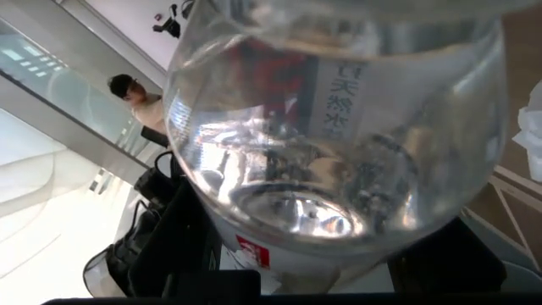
Q1. What's the range from the camera to the point at (x=537, y=71)?
A1. Approximately 20.5 in.

